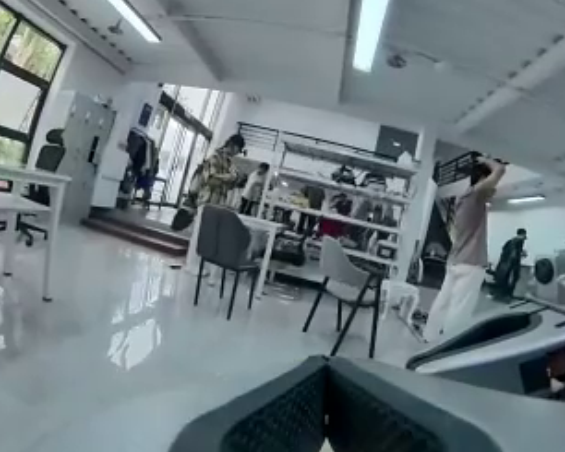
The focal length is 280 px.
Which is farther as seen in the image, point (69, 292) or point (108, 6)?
point (108, 6)

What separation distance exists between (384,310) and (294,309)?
108.9 centimetres

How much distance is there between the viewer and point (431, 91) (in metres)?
3.122

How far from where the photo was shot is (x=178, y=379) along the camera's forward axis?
49.34 inches

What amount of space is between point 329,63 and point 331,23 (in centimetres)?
76.5

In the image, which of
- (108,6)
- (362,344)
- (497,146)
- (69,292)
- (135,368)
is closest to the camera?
(135,368)

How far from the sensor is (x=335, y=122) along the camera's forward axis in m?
4.941

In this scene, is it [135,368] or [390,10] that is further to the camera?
[390,10]

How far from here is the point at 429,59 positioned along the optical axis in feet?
8.244

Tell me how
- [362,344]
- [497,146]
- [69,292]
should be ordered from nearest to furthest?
[69,292] → [362,344] → [497,146]

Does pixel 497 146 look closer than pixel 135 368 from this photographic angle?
No

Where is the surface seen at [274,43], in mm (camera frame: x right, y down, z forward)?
(-152, -2256, 3089)

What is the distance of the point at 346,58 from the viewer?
2.981 meters

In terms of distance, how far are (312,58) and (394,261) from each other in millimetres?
2858

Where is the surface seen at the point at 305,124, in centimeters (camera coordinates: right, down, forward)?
(40.4, -189.5, 499.0)

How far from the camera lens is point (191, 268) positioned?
10.096 feet

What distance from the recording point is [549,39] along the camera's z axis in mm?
1477

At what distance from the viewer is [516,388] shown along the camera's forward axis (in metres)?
0.104

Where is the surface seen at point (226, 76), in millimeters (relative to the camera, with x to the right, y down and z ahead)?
(-961, -2423, 4227)

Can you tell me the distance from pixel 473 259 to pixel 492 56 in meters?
2.068

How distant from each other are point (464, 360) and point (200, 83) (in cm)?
505.6

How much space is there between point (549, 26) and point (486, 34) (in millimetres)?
576

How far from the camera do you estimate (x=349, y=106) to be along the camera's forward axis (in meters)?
3.993
